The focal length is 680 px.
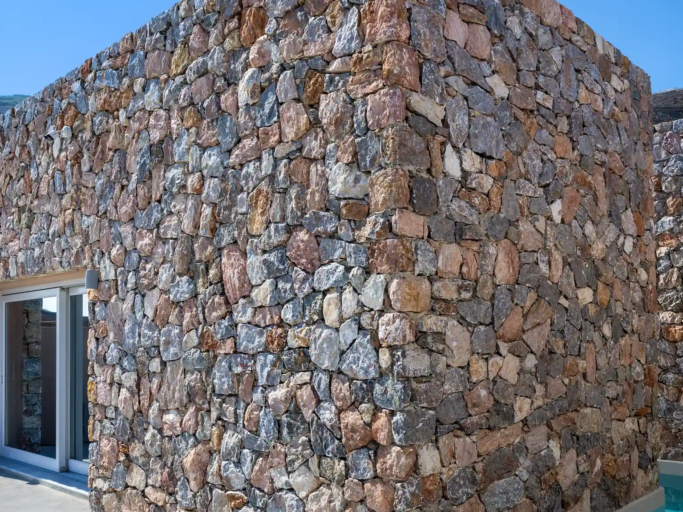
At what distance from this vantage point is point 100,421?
578cm

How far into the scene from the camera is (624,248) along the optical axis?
5259 millimetres

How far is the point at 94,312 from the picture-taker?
233 inches

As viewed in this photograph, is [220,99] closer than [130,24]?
Yes

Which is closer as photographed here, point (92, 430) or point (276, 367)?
point (276, 367)

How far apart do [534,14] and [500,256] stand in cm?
176

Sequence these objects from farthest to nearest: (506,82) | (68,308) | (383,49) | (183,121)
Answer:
(68,308), (183,121), (506,82), (383,49)

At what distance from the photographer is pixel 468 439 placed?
140 inches

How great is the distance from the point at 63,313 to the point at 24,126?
1800 millimetres

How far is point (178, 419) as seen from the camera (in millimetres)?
4847

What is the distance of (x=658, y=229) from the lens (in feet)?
24.3

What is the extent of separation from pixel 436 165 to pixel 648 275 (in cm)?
303

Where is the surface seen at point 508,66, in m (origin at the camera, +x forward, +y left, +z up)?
(4.21, -1.06, 1.17)

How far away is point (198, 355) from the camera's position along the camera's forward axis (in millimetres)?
4677

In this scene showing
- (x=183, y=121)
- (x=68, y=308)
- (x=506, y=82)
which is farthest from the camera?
(x=68, y=308)

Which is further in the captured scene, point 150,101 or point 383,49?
point 150,101

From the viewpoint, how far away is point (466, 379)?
141 inches

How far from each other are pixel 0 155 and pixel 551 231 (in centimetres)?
590

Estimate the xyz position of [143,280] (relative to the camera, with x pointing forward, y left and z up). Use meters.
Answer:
(5.32, 1.35, -0.21)

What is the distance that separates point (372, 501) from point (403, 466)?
0.26 m

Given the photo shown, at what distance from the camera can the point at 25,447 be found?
858 cm

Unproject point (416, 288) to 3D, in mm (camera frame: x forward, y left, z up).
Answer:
(3329, -385, -163)

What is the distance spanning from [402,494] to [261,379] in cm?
124
